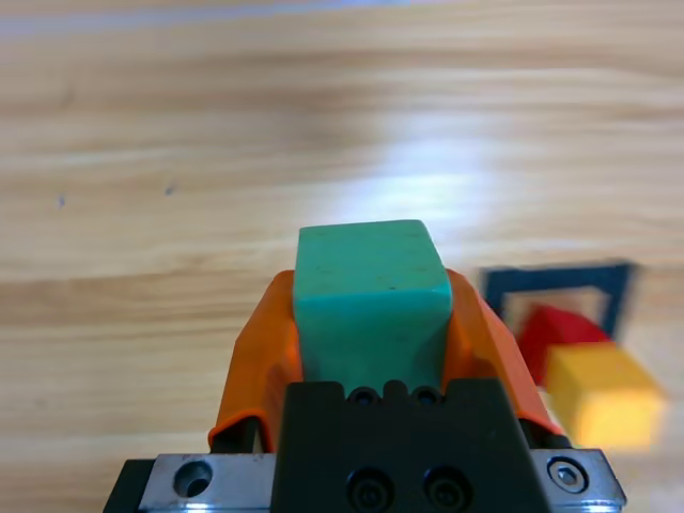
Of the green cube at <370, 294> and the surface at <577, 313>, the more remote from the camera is the surface at <577, 313>.
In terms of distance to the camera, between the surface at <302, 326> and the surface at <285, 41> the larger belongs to the surface at <285, 41>.
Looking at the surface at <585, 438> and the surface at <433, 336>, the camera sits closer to the surface at <433, 336>.
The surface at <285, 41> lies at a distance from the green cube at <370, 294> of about 17.2 centimetres.
